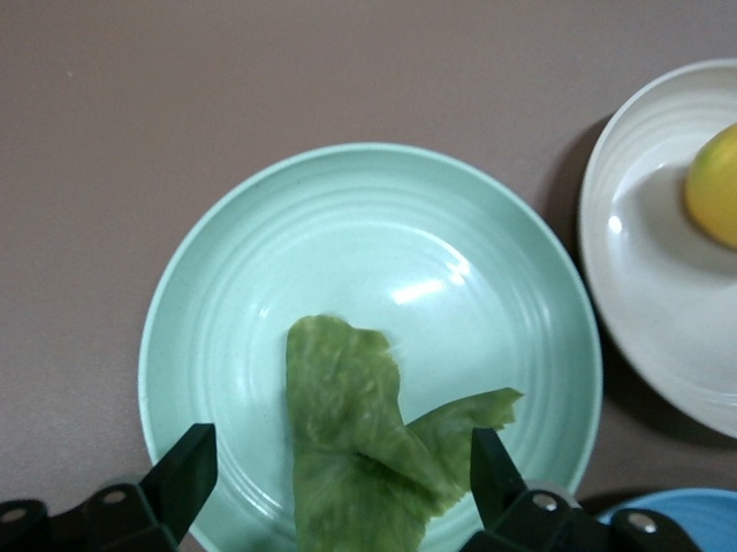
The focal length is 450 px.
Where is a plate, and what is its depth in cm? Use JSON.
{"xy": [661, 281], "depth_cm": 23.8}
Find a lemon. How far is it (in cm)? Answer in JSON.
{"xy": [712, 173], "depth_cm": 21.5}
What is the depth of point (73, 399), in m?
0.197
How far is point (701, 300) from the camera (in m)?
0.238
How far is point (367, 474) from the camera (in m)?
0.181
